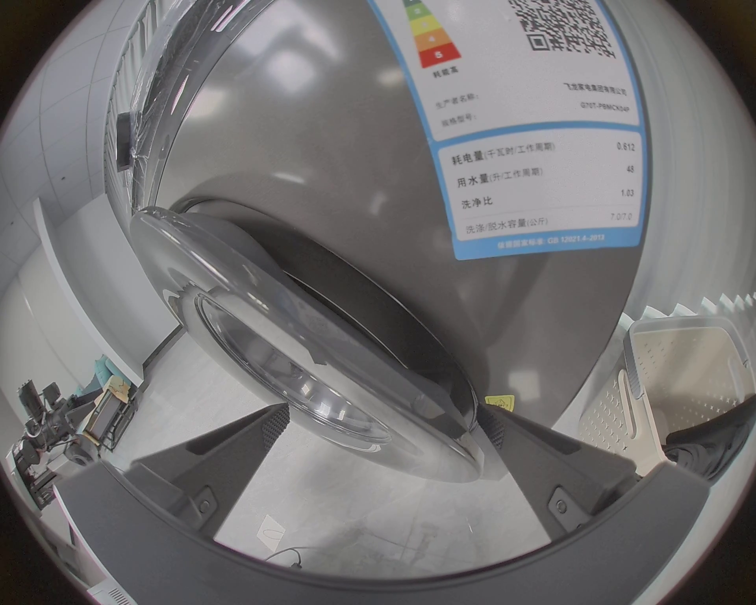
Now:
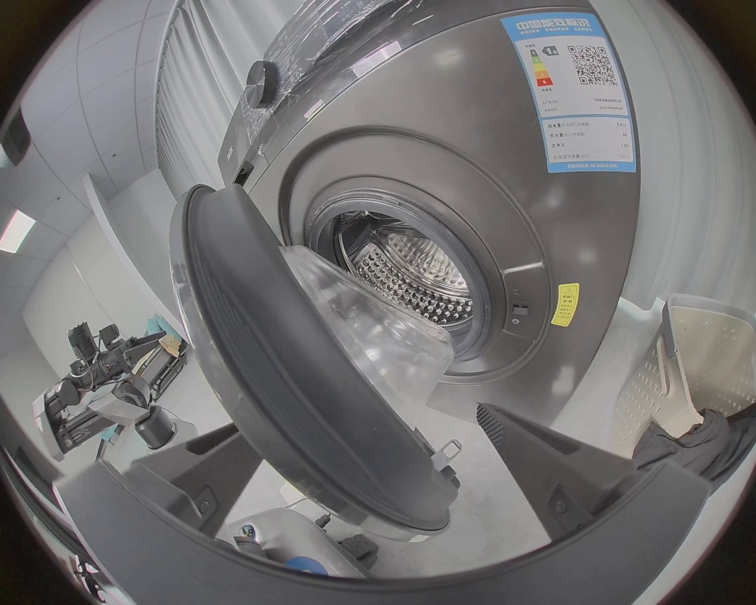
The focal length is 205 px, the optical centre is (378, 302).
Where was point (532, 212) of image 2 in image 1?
[433, 318]
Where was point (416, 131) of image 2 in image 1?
[245, 200]
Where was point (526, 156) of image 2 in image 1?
[410, 232]
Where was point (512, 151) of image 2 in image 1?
[381, 224]
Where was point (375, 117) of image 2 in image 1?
[204, 183]
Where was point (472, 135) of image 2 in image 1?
[311, 200]
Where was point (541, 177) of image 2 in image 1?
[442, 267]
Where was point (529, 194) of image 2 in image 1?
[424, 294]
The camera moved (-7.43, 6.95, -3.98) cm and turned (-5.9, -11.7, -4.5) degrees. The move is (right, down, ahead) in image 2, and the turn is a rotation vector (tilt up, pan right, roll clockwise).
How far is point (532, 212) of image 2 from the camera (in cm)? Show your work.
In image 1: (433, 318)
Lens distortion: too large to triangulate
Estimated depth ≈ 12.5 cm
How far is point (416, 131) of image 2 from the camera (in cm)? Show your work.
In image 1: (245, 200)
Lens distortion: too large to triangulate
Estimated depth ≈ 13.1 cm
